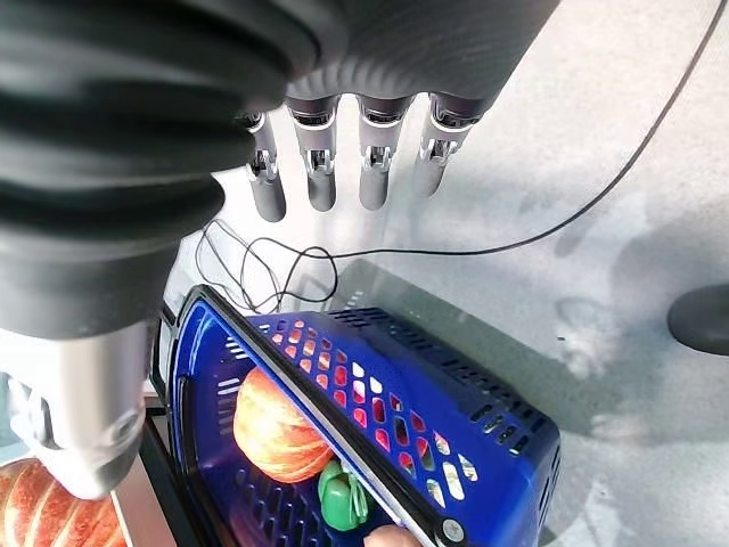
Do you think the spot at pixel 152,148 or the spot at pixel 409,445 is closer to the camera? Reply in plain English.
The spot at pixel 152,148 is the nearer one.

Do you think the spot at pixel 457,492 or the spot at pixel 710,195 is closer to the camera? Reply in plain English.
The spot at pixel 457,492 is the nearer one.

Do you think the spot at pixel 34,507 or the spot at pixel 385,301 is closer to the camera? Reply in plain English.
The spot at pixel 34,507 is the nearer one.

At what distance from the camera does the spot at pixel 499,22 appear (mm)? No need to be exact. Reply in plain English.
I'd estimate 75 mm.

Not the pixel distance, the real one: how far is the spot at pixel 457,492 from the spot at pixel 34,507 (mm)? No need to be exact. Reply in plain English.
477 mm or so.

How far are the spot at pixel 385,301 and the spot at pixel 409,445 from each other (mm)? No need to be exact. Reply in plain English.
Just about 414 mm.

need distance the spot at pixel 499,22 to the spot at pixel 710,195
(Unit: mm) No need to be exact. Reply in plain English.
That's roughly 467 mm.

